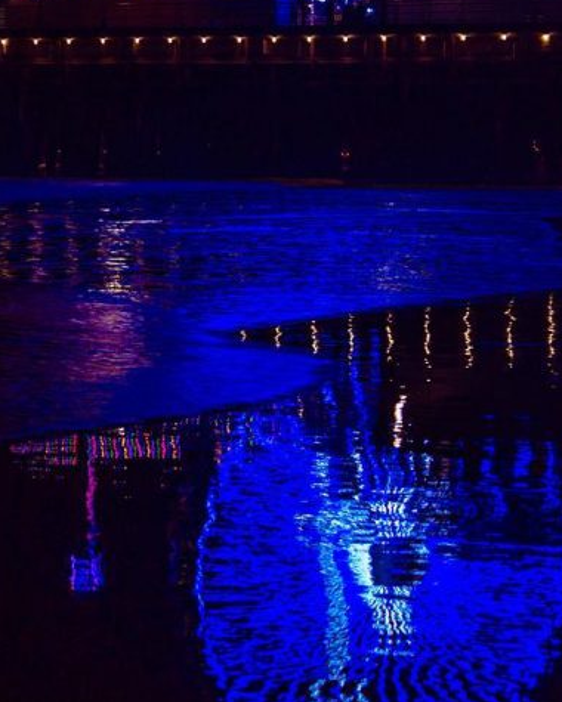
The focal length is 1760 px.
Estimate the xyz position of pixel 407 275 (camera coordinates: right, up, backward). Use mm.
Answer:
(1574, 940, -21902)

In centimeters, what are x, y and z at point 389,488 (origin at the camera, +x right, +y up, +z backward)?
(56, -70, -913)

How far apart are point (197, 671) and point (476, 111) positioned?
176ft

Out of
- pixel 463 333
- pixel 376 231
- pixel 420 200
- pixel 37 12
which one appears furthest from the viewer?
pixel 37 12

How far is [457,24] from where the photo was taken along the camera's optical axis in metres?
57.9

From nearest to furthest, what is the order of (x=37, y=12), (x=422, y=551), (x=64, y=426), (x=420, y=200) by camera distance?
1. (x=422, y=551)
2. (x=64, y=426)
3. (x=420, y=200)
4. (x=37, y=12)

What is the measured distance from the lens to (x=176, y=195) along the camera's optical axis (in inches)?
1824

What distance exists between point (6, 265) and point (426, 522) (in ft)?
51.3

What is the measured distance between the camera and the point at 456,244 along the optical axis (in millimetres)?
27370

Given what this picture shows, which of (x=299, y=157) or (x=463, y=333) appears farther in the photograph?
(x=299, y=157)

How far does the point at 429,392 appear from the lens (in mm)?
12481

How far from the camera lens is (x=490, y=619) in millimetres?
6585

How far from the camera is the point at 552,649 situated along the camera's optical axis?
6.18 m

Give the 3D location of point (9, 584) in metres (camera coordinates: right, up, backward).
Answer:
(-1.08, -0.92, -7.04)

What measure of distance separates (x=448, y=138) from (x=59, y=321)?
43.1 meters

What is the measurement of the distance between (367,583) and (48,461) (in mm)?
3082

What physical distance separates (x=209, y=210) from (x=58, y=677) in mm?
32626

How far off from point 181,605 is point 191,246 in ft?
66.4

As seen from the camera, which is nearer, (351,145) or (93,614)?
(93,614)

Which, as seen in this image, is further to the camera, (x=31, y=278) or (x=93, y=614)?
(x=31, y=278)

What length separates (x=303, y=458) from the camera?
32.7ft

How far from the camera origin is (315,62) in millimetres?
59419

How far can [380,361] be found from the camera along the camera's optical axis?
45.9ft
